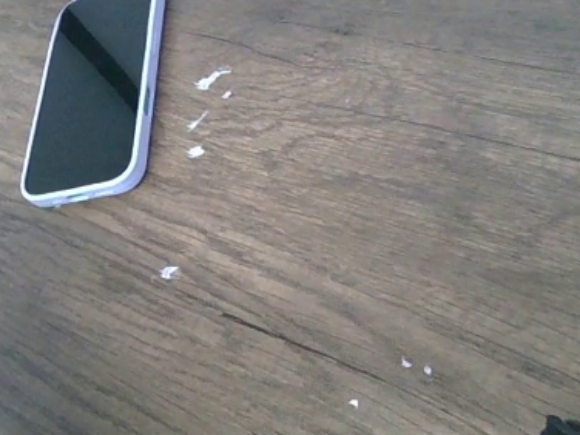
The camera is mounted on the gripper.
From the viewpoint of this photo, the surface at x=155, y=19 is 35.2 cm away.
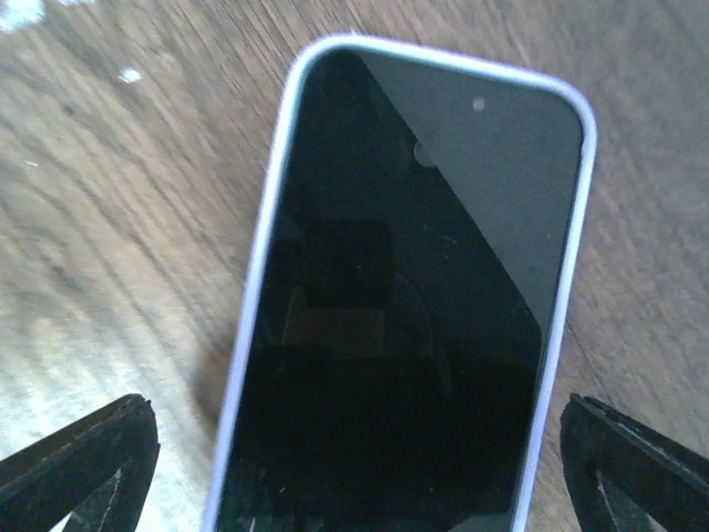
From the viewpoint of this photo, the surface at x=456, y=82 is 11.4 cm away.
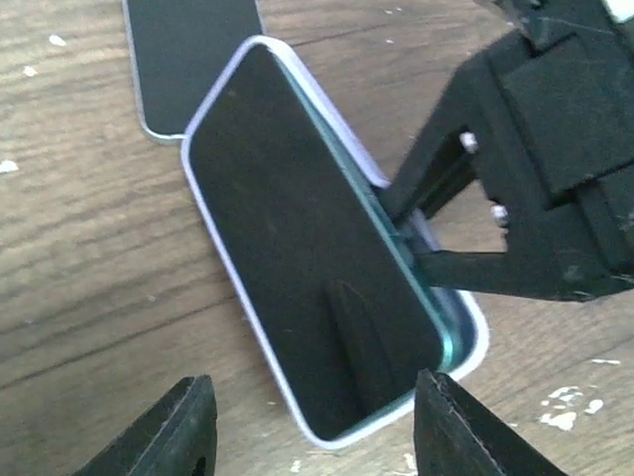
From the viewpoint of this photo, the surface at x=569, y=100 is 9.6 cm away.
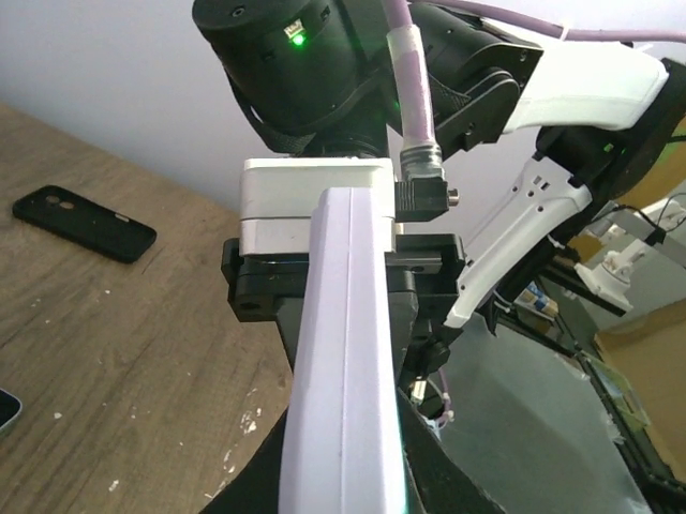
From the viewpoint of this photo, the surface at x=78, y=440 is 34.1 cm away.
